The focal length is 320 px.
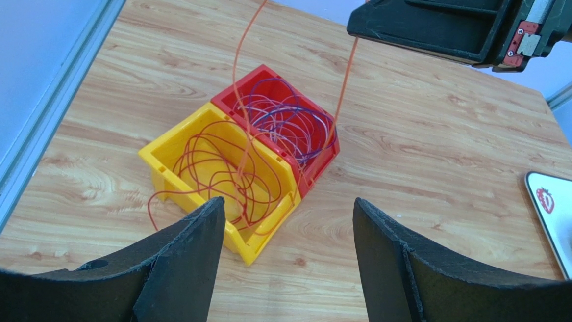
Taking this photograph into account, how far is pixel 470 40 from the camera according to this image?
172mm

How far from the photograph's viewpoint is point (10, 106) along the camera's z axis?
42.0 cm

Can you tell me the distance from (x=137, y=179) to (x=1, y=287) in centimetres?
41.9

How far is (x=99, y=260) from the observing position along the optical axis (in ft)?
0.257

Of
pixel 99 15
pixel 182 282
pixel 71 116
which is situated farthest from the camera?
pixel 99 15

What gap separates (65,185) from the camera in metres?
0.392

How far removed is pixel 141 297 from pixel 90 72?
525 millimetres

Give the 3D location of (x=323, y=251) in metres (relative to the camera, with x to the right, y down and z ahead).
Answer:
(0.053, 0.129, 0.452)

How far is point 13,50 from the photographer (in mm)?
407

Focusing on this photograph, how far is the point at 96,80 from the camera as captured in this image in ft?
1.587

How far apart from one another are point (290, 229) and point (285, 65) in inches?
13.42

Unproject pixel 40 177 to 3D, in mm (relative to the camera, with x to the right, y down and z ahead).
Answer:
(-299, 21, 388)

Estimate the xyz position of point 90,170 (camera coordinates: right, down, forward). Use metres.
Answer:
(-0.252, 0.012, 0.411)

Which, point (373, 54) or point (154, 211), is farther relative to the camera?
point (373, 54)

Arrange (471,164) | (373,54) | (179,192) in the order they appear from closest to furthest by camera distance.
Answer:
(179,192), (471,164), (373,54)

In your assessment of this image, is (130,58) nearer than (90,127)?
No

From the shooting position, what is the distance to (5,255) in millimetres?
337

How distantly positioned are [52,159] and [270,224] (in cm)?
28.8

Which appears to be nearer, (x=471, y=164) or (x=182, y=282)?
(x=182, y=282)

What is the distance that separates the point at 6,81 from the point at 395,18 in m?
0.470

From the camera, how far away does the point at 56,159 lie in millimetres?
405

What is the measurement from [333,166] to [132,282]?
489 mm

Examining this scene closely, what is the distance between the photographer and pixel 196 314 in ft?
0.343
